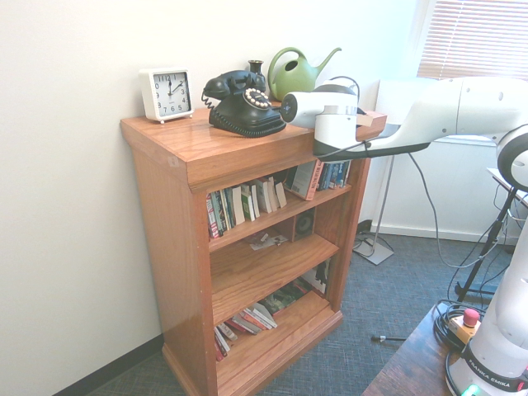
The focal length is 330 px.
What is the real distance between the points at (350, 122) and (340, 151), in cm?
6.9
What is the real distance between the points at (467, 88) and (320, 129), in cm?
29.6
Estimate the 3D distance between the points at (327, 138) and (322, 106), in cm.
7.3
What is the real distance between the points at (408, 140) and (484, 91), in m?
0.150
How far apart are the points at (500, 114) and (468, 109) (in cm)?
5.1
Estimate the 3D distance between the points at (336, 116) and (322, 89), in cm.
7.7
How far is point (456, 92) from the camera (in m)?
0.607
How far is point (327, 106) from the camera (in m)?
0.751
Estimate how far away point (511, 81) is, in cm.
57.9
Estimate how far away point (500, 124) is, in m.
0.591
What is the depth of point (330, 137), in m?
0.758
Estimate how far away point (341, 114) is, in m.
0.753
